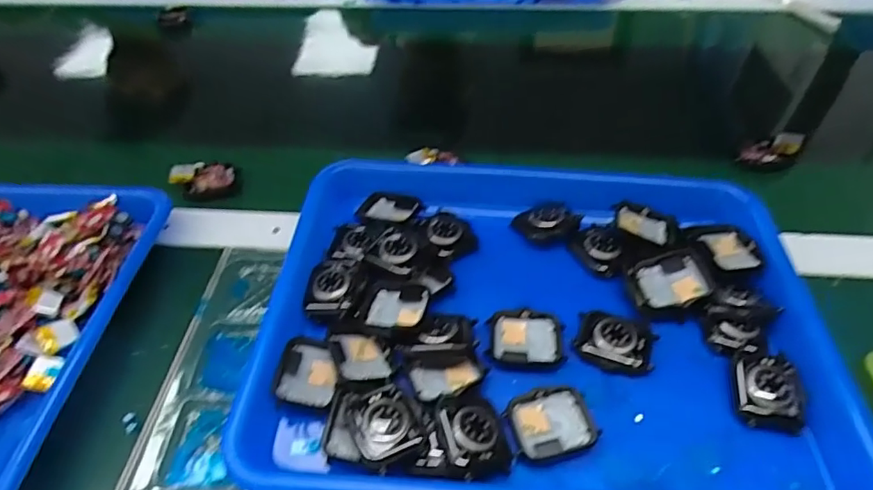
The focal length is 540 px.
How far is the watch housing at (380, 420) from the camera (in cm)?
28.5
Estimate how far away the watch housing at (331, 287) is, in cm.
34.4
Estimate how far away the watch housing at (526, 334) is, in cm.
32.6
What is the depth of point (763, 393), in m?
0.293
